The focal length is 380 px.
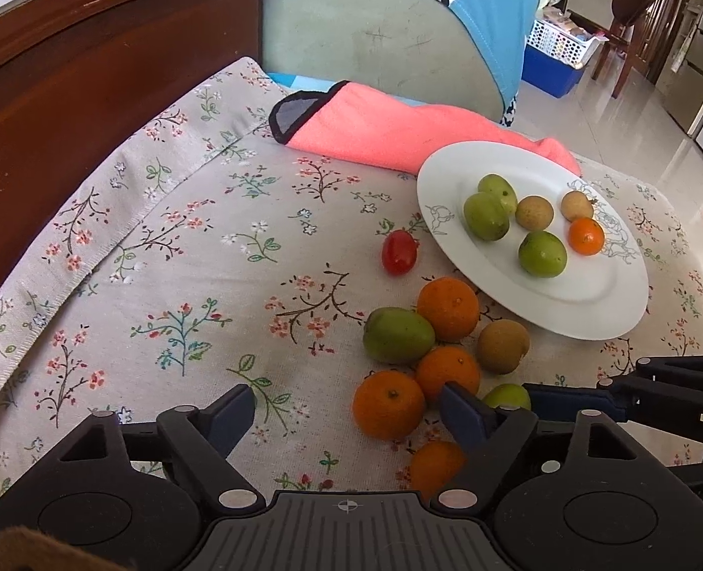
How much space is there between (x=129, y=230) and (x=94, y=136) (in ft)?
0.263

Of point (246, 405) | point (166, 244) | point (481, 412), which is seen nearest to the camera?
point (481, 412)

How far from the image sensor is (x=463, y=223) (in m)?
0.244

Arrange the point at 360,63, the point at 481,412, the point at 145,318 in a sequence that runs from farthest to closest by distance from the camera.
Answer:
the point at 360,63
the point at 145,318
the point at 481,412

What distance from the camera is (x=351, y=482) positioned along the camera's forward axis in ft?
0.492

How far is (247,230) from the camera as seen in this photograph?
0.233 m

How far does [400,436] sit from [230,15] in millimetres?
406

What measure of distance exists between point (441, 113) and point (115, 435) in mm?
346

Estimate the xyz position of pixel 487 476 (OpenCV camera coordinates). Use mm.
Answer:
(27, 38, 65)

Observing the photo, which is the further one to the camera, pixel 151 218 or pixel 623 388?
pixel 151 218

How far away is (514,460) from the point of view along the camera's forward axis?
7.1 cm

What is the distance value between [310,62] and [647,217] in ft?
1.444

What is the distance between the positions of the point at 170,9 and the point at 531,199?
0.325m

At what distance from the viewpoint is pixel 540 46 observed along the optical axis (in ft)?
4.157

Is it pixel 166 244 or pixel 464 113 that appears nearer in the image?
pixel 166 244

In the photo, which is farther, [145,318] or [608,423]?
[145,318]

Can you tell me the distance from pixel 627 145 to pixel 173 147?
1791mm

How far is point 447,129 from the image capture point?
12.29 inches

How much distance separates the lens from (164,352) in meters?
0.177

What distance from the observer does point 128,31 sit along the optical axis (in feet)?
0.634

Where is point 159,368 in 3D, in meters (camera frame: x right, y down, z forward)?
(-0.098, 0.041, 0.171)

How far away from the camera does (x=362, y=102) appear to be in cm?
30.0

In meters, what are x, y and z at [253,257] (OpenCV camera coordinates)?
(-0.058, -0.017, 0.219)
